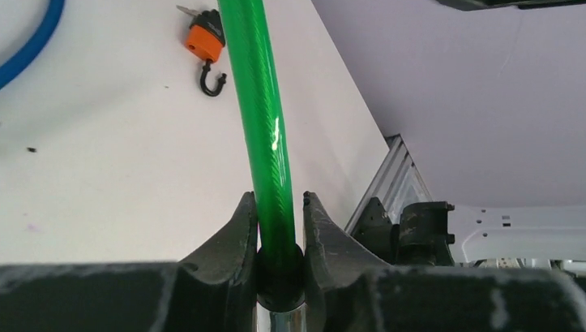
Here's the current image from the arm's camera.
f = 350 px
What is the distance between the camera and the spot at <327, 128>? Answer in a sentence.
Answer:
From where the picture was taken, the spot at <327, 128> is about 0.583 metres away.
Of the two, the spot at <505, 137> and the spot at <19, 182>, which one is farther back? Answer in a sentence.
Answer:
Of the pair the spot at <505, 137> and the spot at <19, 182>, the one farther out is the spot at <505, 137>.
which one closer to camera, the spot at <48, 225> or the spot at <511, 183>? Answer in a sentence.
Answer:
When the spot at <48, 225> and the spot at <511, 183> are compared by distance to the camera, the closer is the spot at <48, 225>.
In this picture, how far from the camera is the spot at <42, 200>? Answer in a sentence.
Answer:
The spot at <42, 200> is at a depth of 0.269 metres.
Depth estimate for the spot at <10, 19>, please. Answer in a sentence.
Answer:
Looking through the camera, the spot at <10, 19> is about 0.280 metres away.
